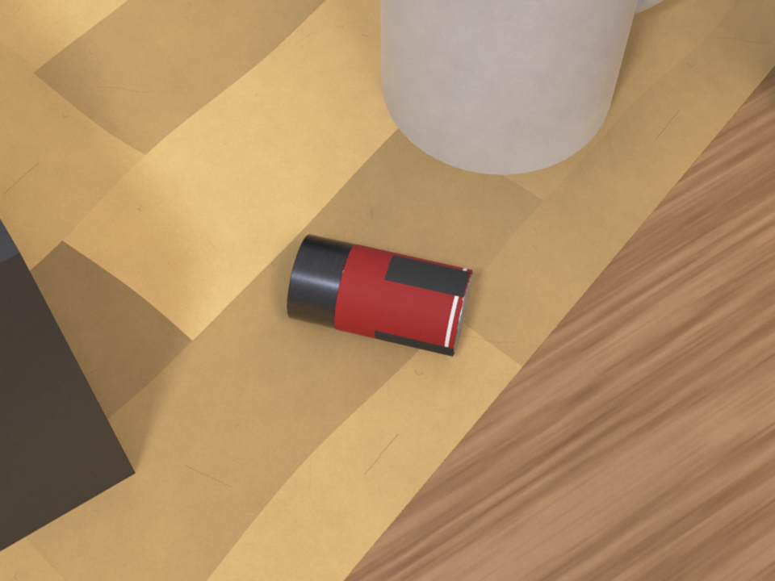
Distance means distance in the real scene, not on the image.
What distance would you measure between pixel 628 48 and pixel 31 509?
0.248 meters

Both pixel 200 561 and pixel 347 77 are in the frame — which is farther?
pixel 347 77

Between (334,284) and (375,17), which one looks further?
(375,17)

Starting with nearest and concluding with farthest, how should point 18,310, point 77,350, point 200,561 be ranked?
point 18,310 < point 200,561 < point 77,350

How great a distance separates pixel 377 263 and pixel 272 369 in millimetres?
46

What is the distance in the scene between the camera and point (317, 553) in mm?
321

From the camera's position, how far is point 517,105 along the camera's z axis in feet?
1.152

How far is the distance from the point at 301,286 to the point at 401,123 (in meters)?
0.080

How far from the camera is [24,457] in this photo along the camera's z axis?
0.290 metres

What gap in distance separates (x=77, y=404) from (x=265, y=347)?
7.8 centimetres

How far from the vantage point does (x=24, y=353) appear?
0.255m

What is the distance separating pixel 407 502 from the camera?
1.076 feet

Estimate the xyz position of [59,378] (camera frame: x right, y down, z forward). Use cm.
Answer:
(-7.6, 2.0, 27.1)

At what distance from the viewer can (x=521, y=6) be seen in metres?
0.315

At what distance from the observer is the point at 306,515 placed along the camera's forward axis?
326 mm

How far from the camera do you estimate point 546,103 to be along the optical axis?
35.3 cm

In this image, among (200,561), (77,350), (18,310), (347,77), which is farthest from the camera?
(347,77)

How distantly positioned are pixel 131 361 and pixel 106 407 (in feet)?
0.051

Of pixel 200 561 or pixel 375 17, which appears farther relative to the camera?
pixel 375 17

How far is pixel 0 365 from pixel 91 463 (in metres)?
0.067

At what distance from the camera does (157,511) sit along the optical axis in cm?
32.7

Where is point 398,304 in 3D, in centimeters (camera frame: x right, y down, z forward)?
(0.3, 0.4, 33.2)

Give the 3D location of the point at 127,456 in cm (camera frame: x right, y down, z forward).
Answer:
(-7.4, 4.7, 33.5)
